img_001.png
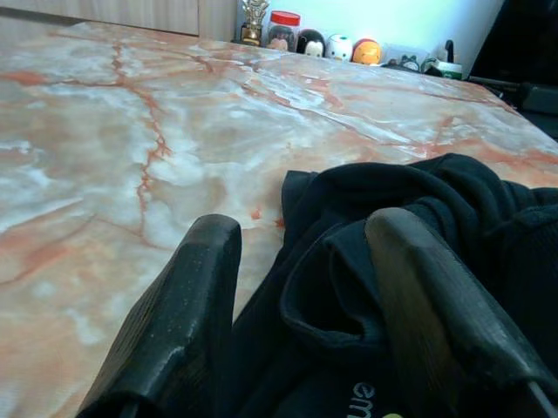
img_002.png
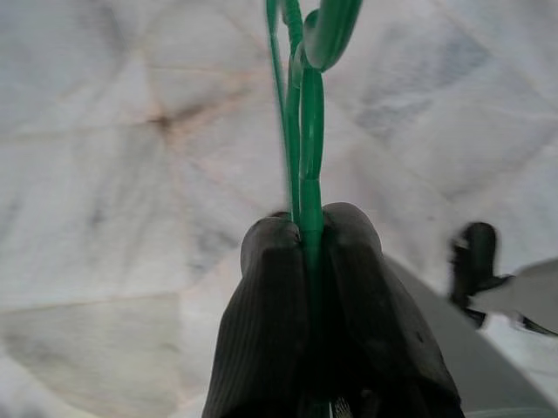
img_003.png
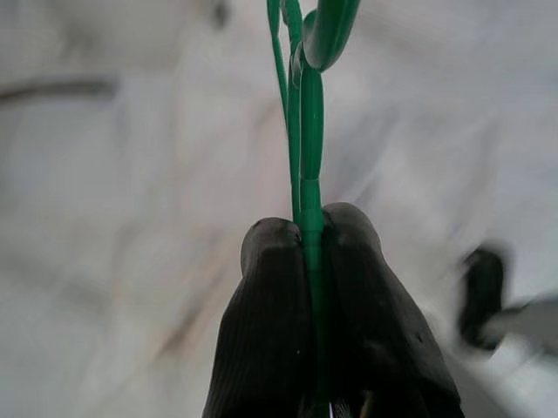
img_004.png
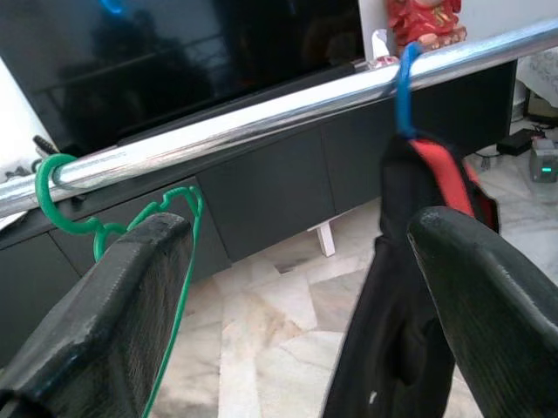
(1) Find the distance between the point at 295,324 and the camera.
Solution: 109.7 cm
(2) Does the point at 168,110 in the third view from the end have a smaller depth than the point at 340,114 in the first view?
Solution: No
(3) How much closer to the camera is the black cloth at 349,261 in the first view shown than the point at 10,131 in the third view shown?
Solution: 71.5 cm
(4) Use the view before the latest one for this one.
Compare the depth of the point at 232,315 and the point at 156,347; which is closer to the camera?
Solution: The point at 232,315
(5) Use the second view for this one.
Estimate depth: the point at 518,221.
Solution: 63.6 cm
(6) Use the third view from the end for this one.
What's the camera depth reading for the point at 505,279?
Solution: 50.0 cm
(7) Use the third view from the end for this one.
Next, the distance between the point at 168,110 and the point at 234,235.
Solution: 25.0 cm
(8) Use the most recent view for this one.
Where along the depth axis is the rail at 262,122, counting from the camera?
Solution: 23.5 cm
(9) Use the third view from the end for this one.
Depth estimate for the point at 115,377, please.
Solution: 64.6 cm
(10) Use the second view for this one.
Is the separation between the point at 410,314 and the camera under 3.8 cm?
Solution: No
